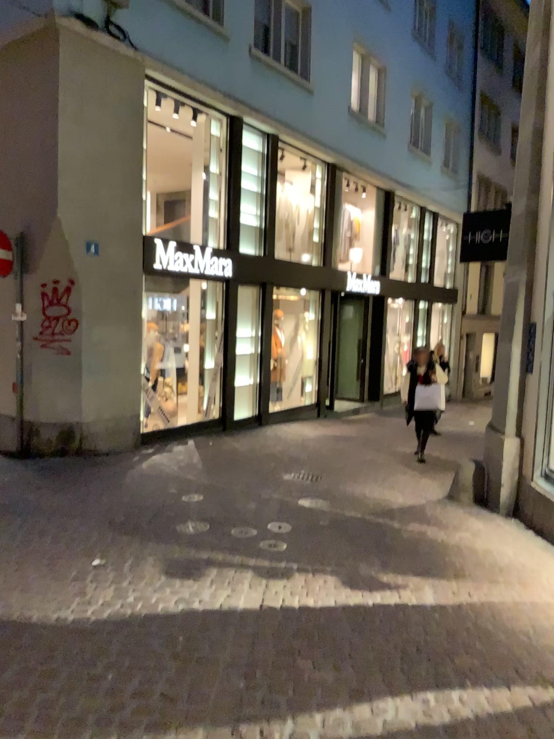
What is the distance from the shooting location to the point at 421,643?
3027 mm

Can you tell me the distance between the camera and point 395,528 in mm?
4941

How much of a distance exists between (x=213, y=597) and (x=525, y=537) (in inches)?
106

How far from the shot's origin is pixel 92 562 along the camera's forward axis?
3.94m

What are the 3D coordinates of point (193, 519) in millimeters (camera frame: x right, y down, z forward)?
(-667, 1278, 4969)

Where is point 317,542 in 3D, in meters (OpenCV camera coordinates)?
(0.31, 1.34, 4.53)

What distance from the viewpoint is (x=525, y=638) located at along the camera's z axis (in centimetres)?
312

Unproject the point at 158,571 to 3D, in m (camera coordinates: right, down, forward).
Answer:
(-0.73, 1.32, 3.86)

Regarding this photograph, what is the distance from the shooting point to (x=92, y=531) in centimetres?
455

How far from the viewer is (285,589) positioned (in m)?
3.66

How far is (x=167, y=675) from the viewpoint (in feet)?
8.68

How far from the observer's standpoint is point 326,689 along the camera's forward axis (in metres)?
2.59

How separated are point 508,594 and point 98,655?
235 cm

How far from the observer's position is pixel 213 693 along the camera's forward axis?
2.53 m
